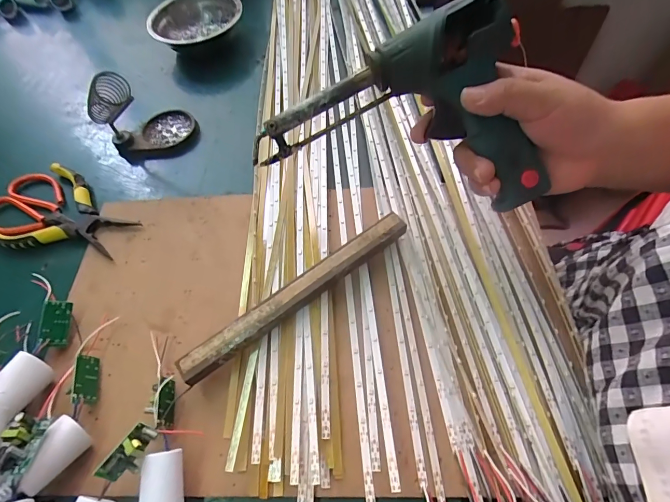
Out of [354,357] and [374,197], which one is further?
[374,197]

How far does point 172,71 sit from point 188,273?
1.058 ft

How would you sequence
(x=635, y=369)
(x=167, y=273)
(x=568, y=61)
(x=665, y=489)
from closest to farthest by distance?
(x=665, y=489) < (x=635, y=369) < (x=167, y=273) < (x=568, y=61)

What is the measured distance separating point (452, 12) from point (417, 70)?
36mm

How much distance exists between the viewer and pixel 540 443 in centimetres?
25.0

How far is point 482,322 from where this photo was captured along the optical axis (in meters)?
0.29

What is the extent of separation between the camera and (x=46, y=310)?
0.31 meters

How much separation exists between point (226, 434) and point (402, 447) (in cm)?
12.8

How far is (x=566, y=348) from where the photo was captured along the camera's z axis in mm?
279

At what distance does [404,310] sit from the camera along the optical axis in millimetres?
304

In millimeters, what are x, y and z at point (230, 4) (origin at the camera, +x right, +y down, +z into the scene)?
(-141, -333, 498)

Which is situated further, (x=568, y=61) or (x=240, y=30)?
(x=568, y=61)

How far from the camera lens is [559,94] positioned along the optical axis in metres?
0.23

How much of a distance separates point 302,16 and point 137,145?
27.2 centimetres

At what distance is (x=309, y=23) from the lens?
0.48 m

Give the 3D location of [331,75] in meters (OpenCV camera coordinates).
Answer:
(-0.005, -0.217, 0.455)

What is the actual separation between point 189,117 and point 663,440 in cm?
49.3

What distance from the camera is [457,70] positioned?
242 millimetres

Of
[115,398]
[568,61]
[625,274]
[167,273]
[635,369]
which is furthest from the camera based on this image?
[568,61]

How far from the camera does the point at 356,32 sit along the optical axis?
45.9 cm

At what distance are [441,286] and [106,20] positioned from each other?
27.89 inches

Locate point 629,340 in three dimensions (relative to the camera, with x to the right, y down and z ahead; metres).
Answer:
(0.165, 0.050, 0.206)
